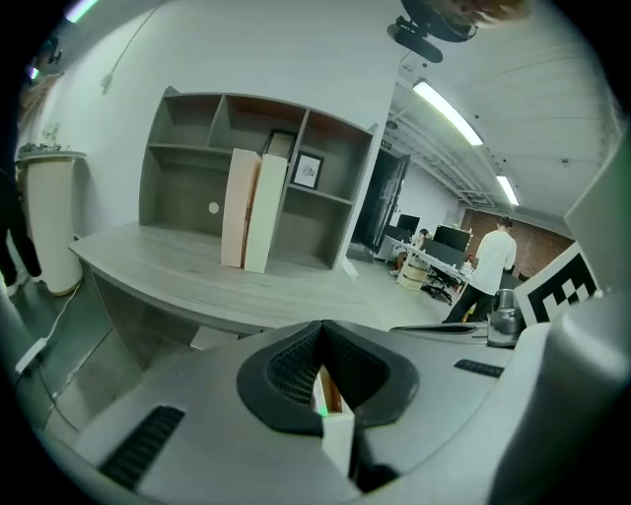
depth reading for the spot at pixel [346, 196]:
590 mm
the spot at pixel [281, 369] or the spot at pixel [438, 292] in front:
the spot at pixel [281, 369]
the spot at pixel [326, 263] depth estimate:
645 mm
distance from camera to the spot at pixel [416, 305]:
2140 mm
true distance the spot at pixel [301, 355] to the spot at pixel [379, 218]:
3712 mm
